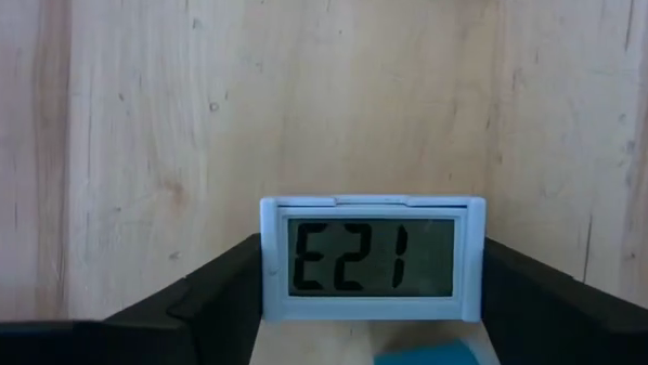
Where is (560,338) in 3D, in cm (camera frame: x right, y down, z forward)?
(4.5, 3.0, 6.4)

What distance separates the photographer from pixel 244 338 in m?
0.084

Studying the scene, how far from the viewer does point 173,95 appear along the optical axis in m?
0.116

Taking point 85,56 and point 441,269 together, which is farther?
point 85,56

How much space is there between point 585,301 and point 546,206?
57mm

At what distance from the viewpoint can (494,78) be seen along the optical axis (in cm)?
11.2

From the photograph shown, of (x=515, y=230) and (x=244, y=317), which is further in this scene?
(x=515, y=230)

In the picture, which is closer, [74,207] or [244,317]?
[244,317]

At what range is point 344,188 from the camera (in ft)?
0.373

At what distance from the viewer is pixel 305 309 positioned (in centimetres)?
9.2

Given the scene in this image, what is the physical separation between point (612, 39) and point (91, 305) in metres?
0.193

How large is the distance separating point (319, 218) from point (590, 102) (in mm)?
97

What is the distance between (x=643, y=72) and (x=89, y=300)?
198 mm

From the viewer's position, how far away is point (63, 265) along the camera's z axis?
11.8cm

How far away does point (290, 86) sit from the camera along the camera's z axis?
0.114 meters

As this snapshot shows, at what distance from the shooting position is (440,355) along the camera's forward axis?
4.34 inches

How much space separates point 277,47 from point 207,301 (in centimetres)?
8.2

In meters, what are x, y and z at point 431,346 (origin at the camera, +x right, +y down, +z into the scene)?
(0.035, 0.053, 0.111)

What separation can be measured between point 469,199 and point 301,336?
7.0 cm

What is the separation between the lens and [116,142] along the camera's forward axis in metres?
0.117

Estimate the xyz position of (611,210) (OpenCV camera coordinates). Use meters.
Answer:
(0.096, 0.009, 0.112)
